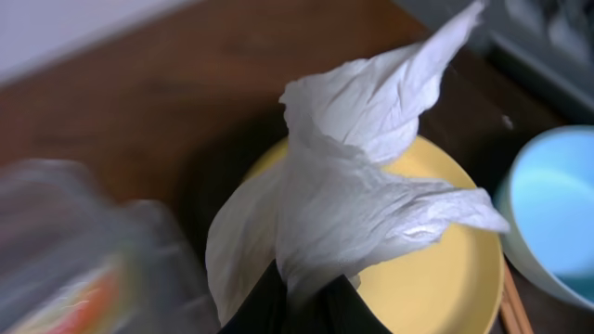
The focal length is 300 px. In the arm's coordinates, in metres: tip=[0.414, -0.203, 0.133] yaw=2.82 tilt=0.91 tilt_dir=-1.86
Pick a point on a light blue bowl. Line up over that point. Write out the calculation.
Light blue bowl: pixel (545, 194)
Going straight down, the gripper lands at: (304, 297)
Gap right in the image ≈ 0.185 m
Gap up in the image ≈ 0.073 m
Image right, in the arm's axes = (cos(yaw), sin(yaw)) = (cos(2.82), sin(2.82)) = (-0.949, 0.316)
Image up, in the arm's axes = (-sin(yaw), cos(yaw)) = (-0.316, -0.949)
Move = gap right · image right + gap up · image up = 0.185 · (-0.949, 0.316) + 0.073 · (-0.316, -0.949) = (-0.199, -0.011) m
Target = tip + move = (0.414, -0.203) + (-0.199, -0.011) = (0.215, -0.214) m
Distance to move = √((-0.199)² + (-0.011)²) = 0.199 m
Lined up to begin with (within 0.02 m)? 0.199 ≥ 0.02, so no
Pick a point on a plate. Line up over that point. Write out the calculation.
Plate: pixel (430, 291)
Going straight down, the gripper lands at: (304, 297)
Gap right in the image ≈ 0.088 m
Gap up in the image ≈ 0.004 m
Image right, in the arm's axes = (cos(yaw), sin(yaw)) = (cos(2.82), sin(2.82)) = (-0.949, 0.316)
Image up, in the arm's axes = (-sin(yaw), cos(yaw)) = (-0.316, -0.949)
Move = gap right · image right + gap up · image up = 0.088 · (-0.949, 0.316) + 0.004 · (-0.316, -0.949) = (-0.085, 0.024) m
Target = tip + move = (0.414, -0.203) + (-0.085, 0.024) = (0.329, -0.179) m
Distance to move = √((-0.085)² + 0.024²) = 0.088 m
Lined up to begin with (within 0.02 m)? 0.088 ≥ 0.02, so no
